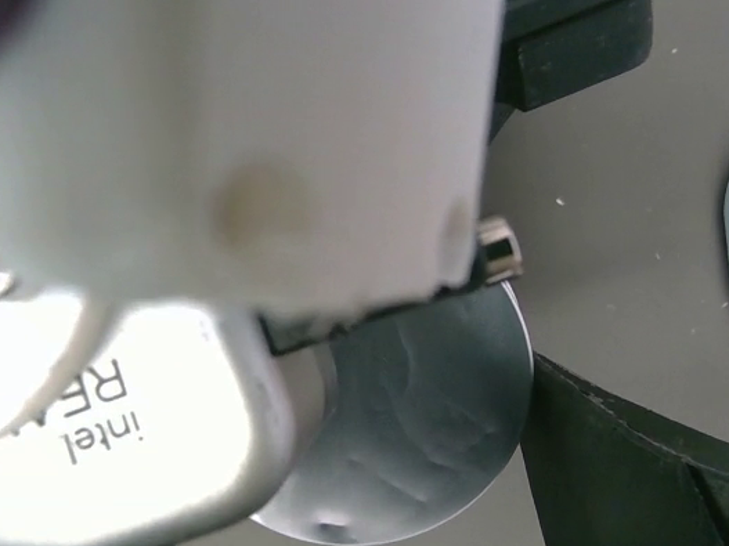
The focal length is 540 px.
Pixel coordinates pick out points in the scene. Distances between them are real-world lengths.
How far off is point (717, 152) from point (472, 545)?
195 millimetres

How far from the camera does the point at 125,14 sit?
31 mm

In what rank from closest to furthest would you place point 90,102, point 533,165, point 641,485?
point 90,102, point 641,485, point 533,165

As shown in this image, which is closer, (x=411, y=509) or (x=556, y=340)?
(x=411, y=509)

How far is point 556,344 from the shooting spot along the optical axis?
0.225 m

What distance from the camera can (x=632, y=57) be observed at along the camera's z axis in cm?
8.6

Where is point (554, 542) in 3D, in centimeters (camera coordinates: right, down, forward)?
(4.1, 5.8, 11.5)

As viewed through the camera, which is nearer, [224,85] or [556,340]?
[224,85]

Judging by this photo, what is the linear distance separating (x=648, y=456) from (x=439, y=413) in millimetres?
51

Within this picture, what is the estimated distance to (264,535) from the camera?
248 millimetres

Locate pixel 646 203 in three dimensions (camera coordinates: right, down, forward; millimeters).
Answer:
(110, -27, 212)

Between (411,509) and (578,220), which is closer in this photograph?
(411,509)

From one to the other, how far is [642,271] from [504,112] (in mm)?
113

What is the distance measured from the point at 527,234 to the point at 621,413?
12.9 cm

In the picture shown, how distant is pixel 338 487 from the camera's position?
129 millimetres

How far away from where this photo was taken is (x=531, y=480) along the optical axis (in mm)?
128

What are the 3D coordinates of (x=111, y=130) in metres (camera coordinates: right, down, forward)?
(-0.015, -0.008, 0.031)

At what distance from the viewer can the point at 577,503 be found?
0.103 metres

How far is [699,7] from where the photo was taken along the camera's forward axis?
0.196 m

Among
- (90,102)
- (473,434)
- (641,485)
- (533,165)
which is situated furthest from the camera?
(533,165)

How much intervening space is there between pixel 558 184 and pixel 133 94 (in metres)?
0.202

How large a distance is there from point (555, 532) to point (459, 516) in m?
0.141

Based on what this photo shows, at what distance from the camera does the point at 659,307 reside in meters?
0.220
